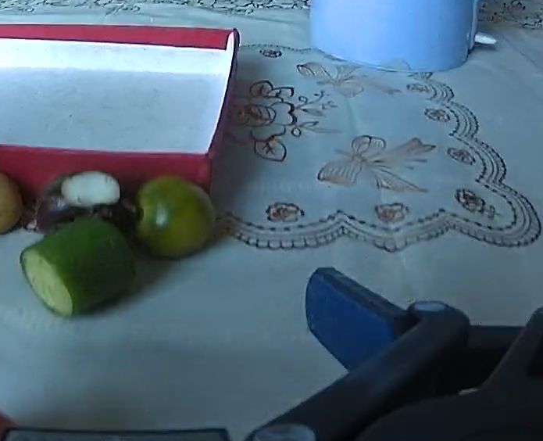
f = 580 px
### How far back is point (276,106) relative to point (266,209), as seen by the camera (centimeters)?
10

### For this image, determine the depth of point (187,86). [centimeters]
39

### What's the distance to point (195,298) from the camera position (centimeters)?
22

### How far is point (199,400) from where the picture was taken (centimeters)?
18

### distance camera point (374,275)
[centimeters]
24

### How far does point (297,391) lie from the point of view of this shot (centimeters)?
19

